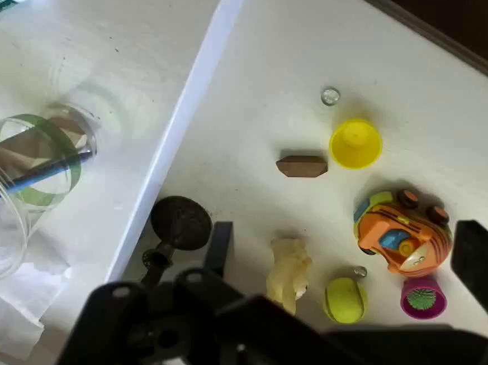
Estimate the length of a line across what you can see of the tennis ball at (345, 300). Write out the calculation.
Actual size ≈ 5.8 cm
Opposite edges: (324, 300), (366, 300)
Size in pixels = 366 - 324 = 42 px
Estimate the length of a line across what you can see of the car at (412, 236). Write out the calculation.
Actual size ≈ 11.4 cm
Opposite edges: (364, 201), (444, 260)
Size in pixels = √((444 - 364)² + (260 - 201)²) = 99 px
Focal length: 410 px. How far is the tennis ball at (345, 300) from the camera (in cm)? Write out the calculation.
Distance from the camera = focal length · actual size / size in pixels = 410 · 5.8 / 42 = 56.6 cm
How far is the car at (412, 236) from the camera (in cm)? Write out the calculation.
Distance from the camera = focal length · actual size / size in pixels = 410 · 11.4 / 99 = 47.2 cm
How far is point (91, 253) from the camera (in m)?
0.652
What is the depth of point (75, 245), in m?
0.649
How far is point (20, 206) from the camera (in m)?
0.434
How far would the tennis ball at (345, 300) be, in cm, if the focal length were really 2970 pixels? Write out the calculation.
Distance from the camera = focal length · actual size / size in pixels = 2970 · 5.8 / 42 = 410.1 cm
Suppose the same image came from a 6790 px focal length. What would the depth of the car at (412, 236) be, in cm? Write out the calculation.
Distance from the camera = focal length · actual size / size in pixels = 6790 · 11.4 / 99 = 781.9 cm
